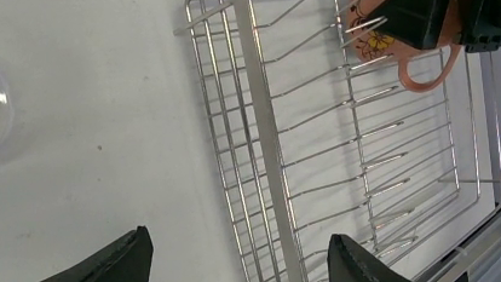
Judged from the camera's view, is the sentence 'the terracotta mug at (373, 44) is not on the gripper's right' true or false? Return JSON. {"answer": "false"}
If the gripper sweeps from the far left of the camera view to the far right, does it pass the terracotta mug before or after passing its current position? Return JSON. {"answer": "after"}
